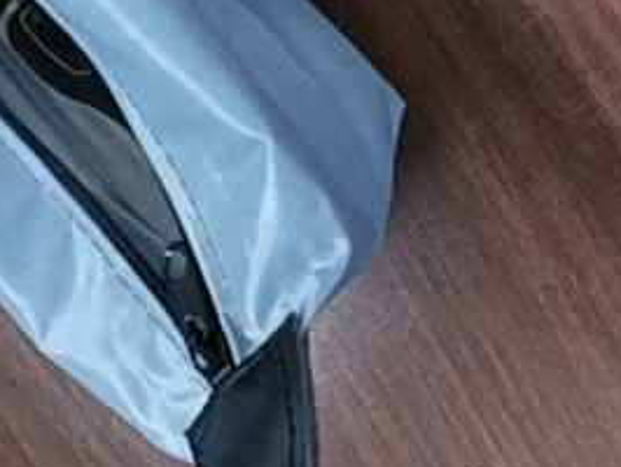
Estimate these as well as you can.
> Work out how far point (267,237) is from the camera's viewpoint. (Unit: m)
0.121 m
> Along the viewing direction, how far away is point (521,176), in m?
0.207 m
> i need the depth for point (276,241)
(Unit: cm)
12.0 cm
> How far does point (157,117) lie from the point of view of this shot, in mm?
125 mm
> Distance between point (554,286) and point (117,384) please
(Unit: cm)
12.8 cm
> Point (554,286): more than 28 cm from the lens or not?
no
